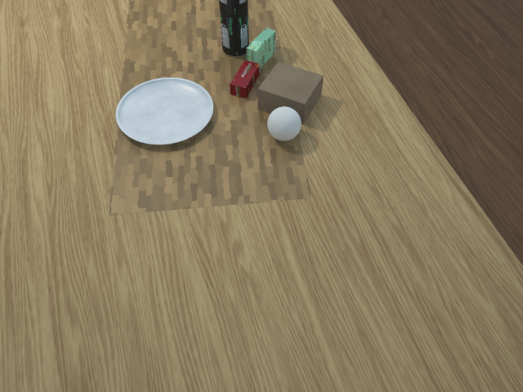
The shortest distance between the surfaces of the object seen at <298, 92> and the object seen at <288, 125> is 0.01 m.
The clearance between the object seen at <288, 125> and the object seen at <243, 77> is 0.09 m.
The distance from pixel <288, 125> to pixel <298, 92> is 0.08 m.
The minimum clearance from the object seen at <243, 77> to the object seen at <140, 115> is 0.04 m.
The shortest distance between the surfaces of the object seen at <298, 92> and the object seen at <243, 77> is 0.03 m.
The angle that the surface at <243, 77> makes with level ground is 0 degrees.
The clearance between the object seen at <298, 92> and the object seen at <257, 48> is 0.05 m.
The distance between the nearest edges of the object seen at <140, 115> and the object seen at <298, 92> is 0.08 m.
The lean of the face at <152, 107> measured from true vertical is 90 degrees.
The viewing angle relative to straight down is 38 degrees.
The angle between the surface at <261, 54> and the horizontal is 90 degrees.
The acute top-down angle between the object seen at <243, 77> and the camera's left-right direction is 70 degrees.
